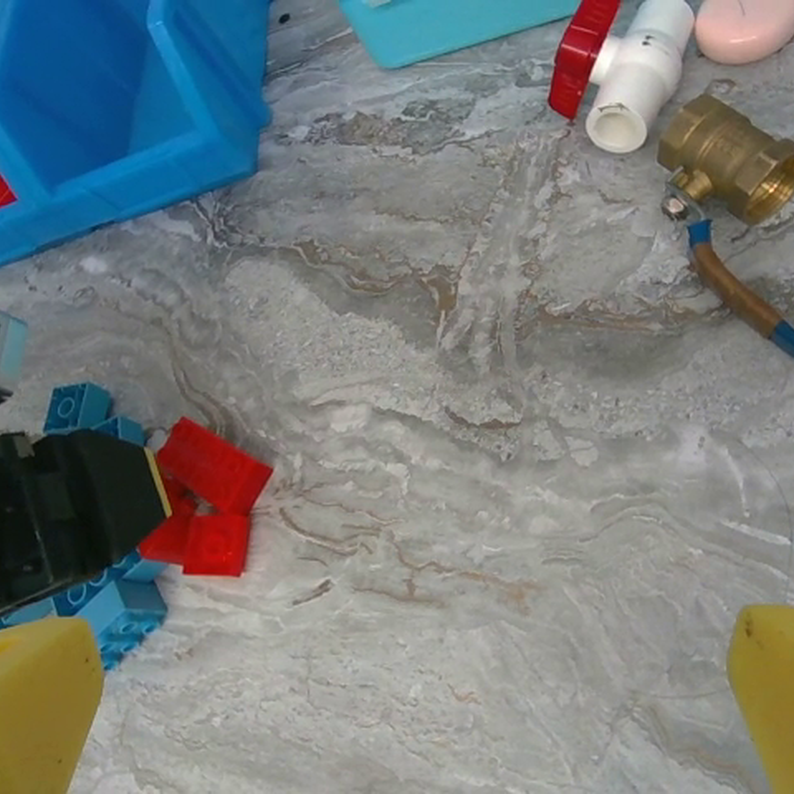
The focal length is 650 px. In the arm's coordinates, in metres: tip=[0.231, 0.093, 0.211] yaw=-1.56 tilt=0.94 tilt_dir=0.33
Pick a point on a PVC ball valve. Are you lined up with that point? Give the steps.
PVC ball valve: pixel (634, 66)
Going straight down, the gripper lands at: (610, 672)
Error right in the picture ≈ 0.058 m
Error up in the picture ≈ 0.269 m
Picture right, in the arm's axes = (cos(yaw), sin(yaw)) = (cos(-1.56), sin(-1.56)) = (0.011, -1.000)
Picture up, in the arm's axes = (-sin(yaw), cos(yaw)) = (1.000, 0.011)
Move = error right · picture right + error up · picture up = 0.058 · (0.011, -1.000) + 0.269 · (1.000, 0.011) = (0.270, -0.055) m
Target = tip + move = (0.231, 0.093) + (0.270, -0.055) = (0.501, 0.038) m
Distance to move = √(0.270² + (-0.055)²) = 0.276 m
Lined up (within 0.02 m)? 0.276 ≥ 0.02, so no
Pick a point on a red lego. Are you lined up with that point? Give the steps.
Red lego: pixel (215, 553)
Going straight down, the gripper lands at: (610, 672)
Error right in the picture ≈ -0.189 m
Error up in the picture ≈ 0.063 m
Picture right, in the arm's axes = (cos(yaw), sin(yaw)) = (cos(-1.56), sin(-1.56)) = (0.011, -1.000)
Picture up, in the arm's axes = (-sin(yaw), cos(yaw)) = (1.000, 0.011)
Move = error right · picture right + error up · picture up = -0.189 · (0.011, -1.000) + 0.063 · (1.000, 0.011) = (0.061, 0.190) m
Target = tip + move = (0.231, 0.093) + (0.061, 0.190) = (0.292, 0.283) m
Distance to move = √(0.061² + 0.190²) = 0.200 m
Lined up (within 0.02 m)? 0.200 ≥ 0.02, so no
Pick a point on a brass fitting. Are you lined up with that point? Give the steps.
Brass fitting: pixel (720, 156)
Going straight down, the gripper lands at: (610, 672)
Error right in the picture ≈ 0.083 m
Error up in the picture ≈ 0.207 m
Picture right, in the arm's axes = (cos(yaw), sin(yaw)) = (cos(-1.56), sin(-1.56)) = (0.011, -1.000)
Picture up, in the arm's axes = (-sin(yaw), cos(yaw)) = (1.000, 0.011)
Move = error right · picture right + error up · picture up = 0.083 · (0.011, -1.000) + 0.207 · (1.000, 0.011) = (0.208, -0.081) m
Target = tip + move = (0.231, 0.093) + (0.208, -0.081) = (0.439, 0.012) m
Distance to move = √(0.208² + (-0.081)²) = 0.223 m
Lined up (within 0.02 m)? 0.223 ≥ 0.02, so no
